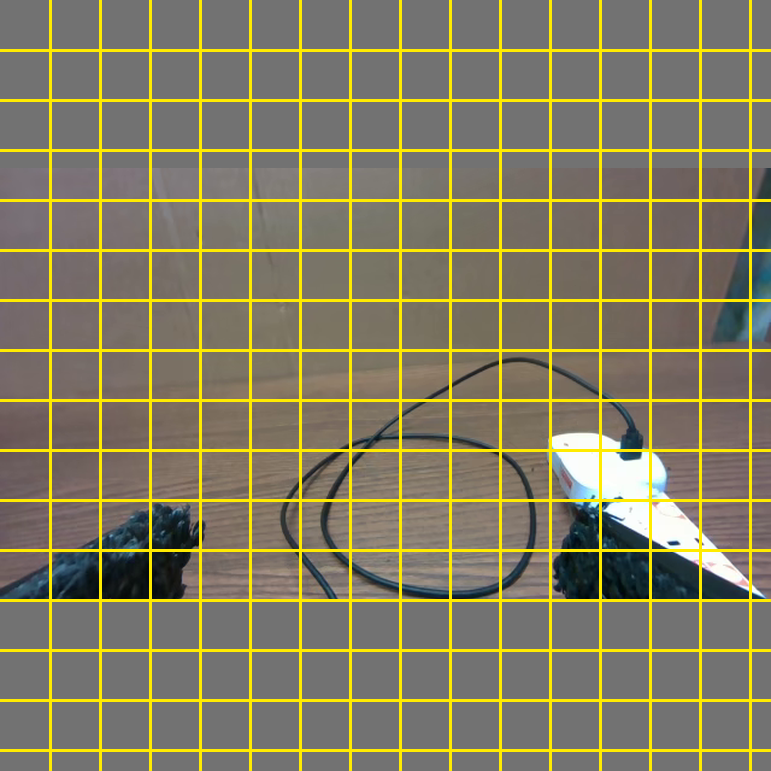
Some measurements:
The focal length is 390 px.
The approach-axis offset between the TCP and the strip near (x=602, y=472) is 166 mm.
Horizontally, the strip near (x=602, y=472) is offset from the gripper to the right.
